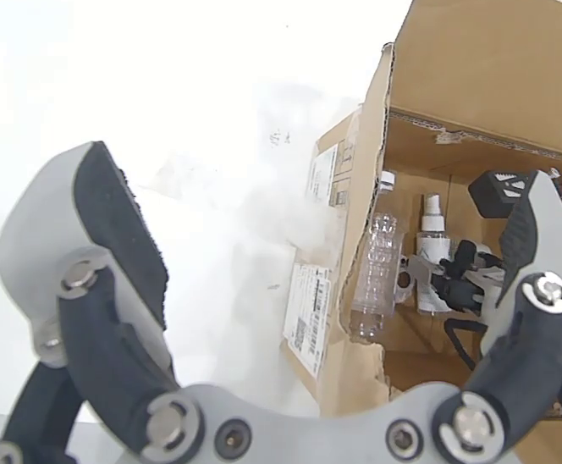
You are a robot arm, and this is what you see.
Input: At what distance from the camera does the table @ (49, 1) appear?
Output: 0.411 m
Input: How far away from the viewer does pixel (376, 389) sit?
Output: 0.209 m
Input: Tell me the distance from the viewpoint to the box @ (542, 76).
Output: 0.291 m
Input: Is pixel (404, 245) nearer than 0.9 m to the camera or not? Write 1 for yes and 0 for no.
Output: 1
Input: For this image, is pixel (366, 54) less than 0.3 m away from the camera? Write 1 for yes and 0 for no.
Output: 0
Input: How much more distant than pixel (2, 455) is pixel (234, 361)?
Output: 0.384 m
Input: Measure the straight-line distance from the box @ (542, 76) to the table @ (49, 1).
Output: 0.493 m
